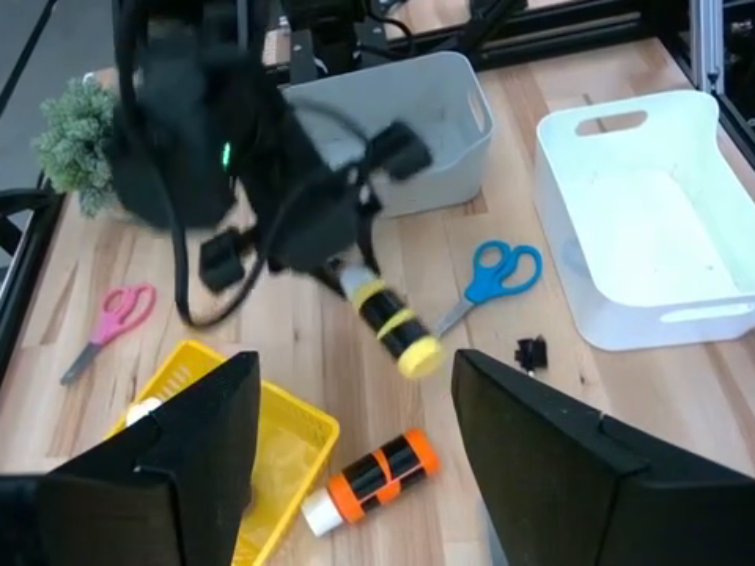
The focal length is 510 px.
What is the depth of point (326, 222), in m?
0.288
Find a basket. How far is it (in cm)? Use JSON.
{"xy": [680, 269], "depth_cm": 41.1}
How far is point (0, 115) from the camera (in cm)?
253.9
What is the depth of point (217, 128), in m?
0.239
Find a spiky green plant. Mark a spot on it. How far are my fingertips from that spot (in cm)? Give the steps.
Where the fingertips would meet: at (365, 377), depth ~ 11.0 cm
Spiky green plant: at (71, 142), depth ~ 47.9 cm
Ahead = object depth - fingertip depth = 47.9 - 11.0 = 36.9 cm
Right of the fingertips ~ -24.3 cm
Down from the fingertips ~ -15.7 cm
Straight-line distance = sqrt(ahead**2 + right**2 + down**2) = sqrt(36.9**2 + (-24.3)**2 + (-15.7)**2) = 46.9 cm
